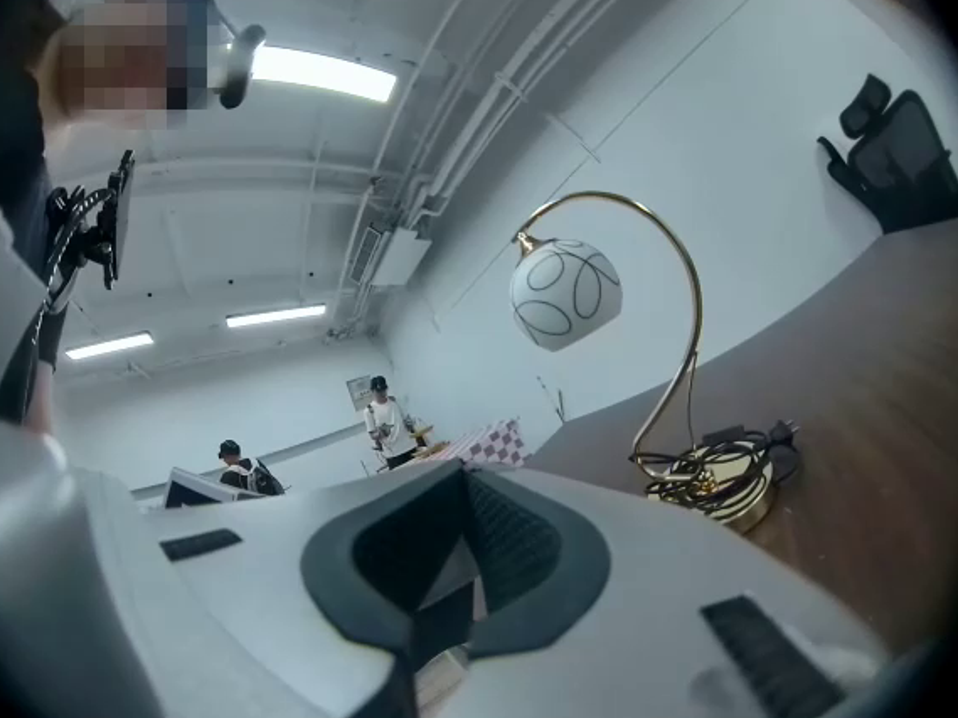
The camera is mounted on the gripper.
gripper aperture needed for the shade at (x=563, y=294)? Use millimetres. 107 millimetres.
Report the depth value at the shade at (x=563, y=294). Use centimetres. 22 centimetres.
